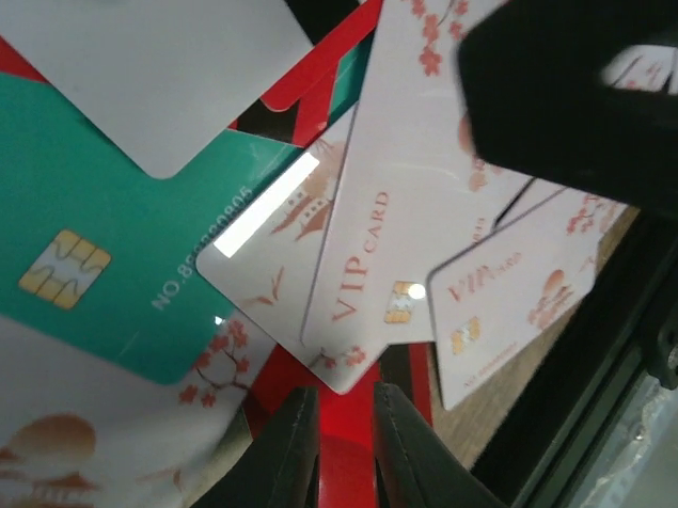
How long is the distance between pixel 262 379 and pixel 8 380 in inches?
1.75

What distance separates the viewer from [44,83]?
2.30 inches

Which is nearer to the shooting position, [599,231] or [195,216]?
[195,216]

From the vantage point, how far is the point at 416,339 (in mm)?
114

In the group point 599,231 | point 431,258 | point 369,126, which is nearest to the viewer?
point 369,126

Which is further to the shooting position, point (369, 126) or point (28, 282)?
point (369, 126)

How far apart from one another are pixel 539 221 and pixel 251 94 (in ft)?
0.325

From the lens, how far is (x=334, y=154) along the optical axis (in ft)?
0.273

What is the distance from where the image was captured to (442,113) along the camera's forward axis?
3.71 inches

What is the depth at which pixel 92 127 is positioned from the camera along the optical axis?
63 millimetres

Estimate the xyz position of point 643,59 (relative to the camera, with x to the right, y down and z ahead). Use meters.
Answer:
(0.101, -0.064, 0.136)

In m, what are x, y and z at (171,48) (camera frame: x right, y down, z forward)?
(-0.025, -0.031, 0.063)

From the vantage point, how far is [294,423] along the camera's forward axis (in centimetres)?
7.2

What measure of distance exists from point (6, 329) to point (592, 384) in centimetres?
21.5

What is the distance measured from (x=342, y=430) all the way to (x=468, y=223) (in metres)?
0.064

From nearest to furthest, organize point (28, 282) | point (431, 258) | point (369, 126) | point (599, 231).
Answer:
point (28, 282), point (369, 126), point (431, 258), point (599, 231)

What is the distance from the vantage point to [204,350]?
82 mm

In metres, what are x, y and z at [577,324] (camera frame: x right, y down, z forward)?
(0.105, 0.031, 0.182)

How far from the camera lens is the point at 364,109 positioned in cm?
8.3

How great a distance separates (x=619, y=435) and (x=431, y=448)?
21.8 cm

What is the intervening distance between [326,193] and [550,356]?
0.478 feet

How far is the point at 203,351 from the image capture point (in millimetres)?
82
